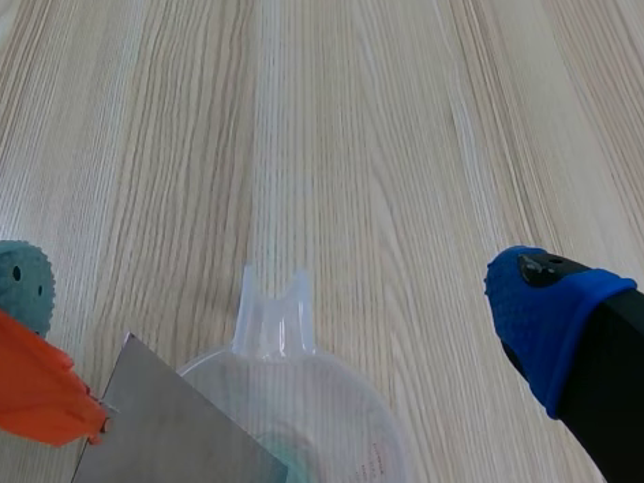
- How much distance separates the camera from the surface at <119, 187>? (in cm) Tell me briefly.
- It's roughly 32.4cm from the lens.
- How much distance separates the camera from the surface at <581, 337>? (in cm) Tell me briefly.
- It's roughly 8.7cm from the lens.
- How much distance separates the camera from the surface at <255, 6>? (in cm) Tell me briefly.
- It's roughly 42.2cm from the lens.
- How much distance separates the camera from the surface at <42, 249>? (in cm) Tell me briefly.
- It's roughly 29.7cm from the lens.
